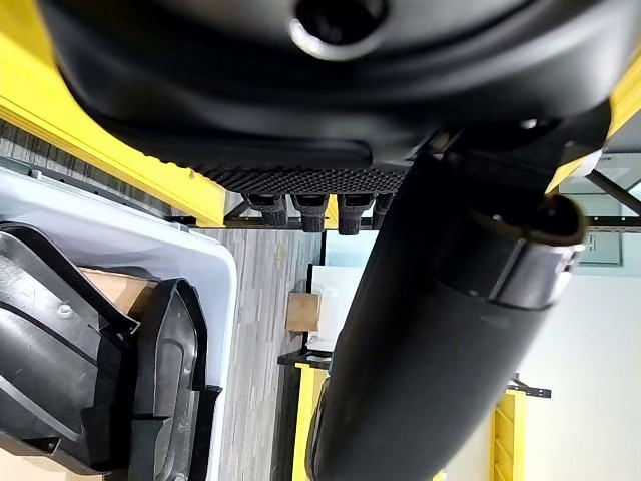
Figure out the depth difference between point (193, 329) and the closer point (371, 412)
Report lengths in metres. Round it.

0.35 m.

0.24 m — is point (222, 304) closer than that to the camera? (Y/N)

N.

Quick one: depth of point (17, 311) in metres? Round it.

0.24 m.

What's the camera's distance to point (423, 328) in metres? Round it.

0.06 m.

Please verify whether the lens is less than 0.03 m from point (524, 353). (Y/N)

N.

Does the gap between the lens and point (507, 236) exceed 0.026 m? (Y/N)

Y.

